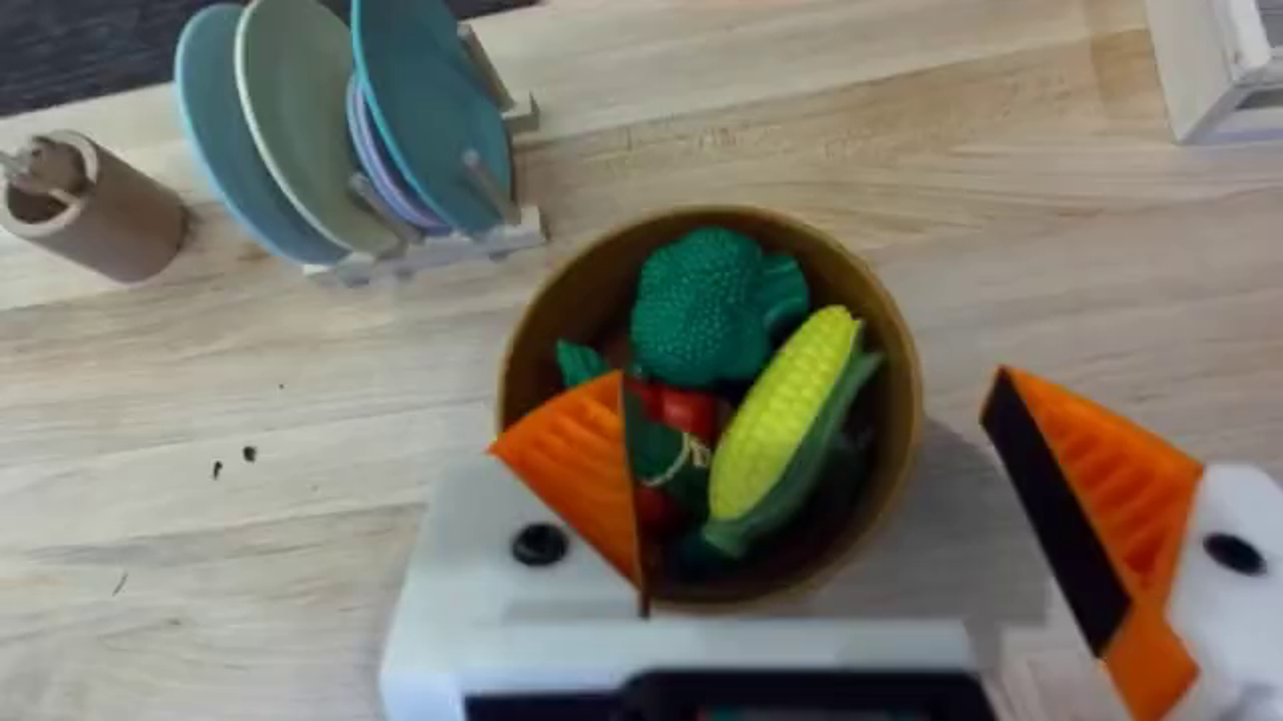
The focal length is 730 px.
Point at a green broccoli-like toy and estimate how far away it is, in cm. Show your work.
Pixel: (724, 293)
Opposite edges: (685, 385), (746, 237)
Span in pixels = sqrt((746 - 685)^2 + (385 - 237)^2) = 160 px
True span: about 5.3 cm
Distance from the camera = focal length * true span / span in pixels = 730 * 5.3 / 160 = 24.2 cm
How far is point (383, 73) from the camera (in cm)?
28.2
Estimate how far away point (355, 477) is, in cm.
35.5
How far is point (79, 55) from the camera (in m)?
1.703
